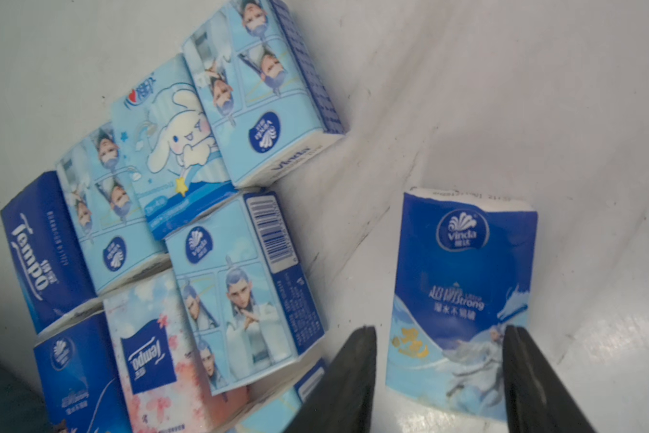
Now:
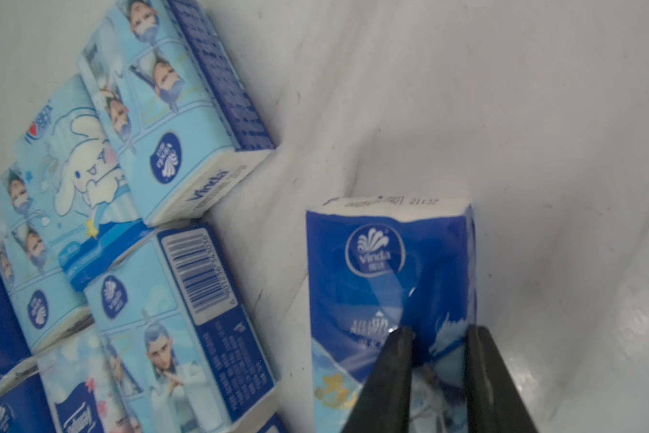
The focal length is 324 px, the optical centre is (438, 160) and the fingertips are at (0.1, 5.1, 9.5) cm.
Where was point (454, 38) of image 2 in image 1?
[505, 64]
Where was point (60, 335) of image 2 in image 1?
[128, 279]
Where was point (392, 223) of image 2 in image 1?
[479, 210]
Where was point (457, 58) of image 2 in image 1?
[506, 79]
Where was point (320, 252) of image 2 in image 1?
[414, 227]
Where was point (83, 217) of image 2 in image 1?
[174, 175]
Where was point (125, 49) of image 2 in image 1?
[235, 39]
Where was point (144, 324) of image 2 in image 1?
[226, 269]
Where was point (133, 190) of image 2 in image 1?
[225, 156]
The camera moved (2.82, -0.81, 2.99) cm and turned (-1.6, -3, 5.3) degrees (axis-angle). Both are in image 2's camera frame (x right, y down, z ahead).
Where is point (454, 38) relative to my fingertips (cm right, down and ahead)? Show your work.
Match in image 1: (505, 64)
Lens distortion: small
With the camera's turn undone = (505, 64) rotated by (1.6, 3, -5.3) degrees = (514, 46)
Parallax in x = 514 - 454 = 60 px
Pixels from centre = 514 - 438 = 76 px
Depth = (focal length * move right - pixels from centre * move ahead) / parallax = (324 * 2.82 - 76 * 2.99) / 60 = (913.68 - 227.24) / 60 = 686.44 / 60 = 11.4 cm
Right of the camera ≈ 0.6 cm
Down from the camera ≈ -4.0 cm
Offset = (right, down, depth) - fingertips = (0.6, -4.0, 11.4) - (0.1, 5.1, 9.5) = (0.5, -9.1, 1.9) cm
Would closing now pinch that exact spot? no
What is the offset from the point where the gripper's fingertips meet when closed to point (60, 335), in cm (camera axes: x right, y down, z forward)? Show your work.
Match in image 1: (128, 279)
Lens distortion: small
With the camera's turn undone = (128, 279) rotated by (1.6, 3, -5.3) degrees = (173, 289)
Parallax in x = 173 - 60 = 113 px
Pixels from centre = 173 - 438 = -265 px
Depth = (focal length * move right - pixels from centre * move ahead) / parallax = (324 * 2.82 - (-265) * 2.99) / 113 = (913.68 - (-792.35)) / 113 = 1706.03 / 113 = 15.1 cm
Right of the camera ≈ -17.7 cm
Down from the camera ≈ 7.6 cm
Offset = (right, down, depth) - fingertips = (-17.7, 7.6, 15.1) - (0.1, 5.1, 9.5) = (-17.8, 2.5, 5.6) cm
Would closing now pinch that exact spot? no
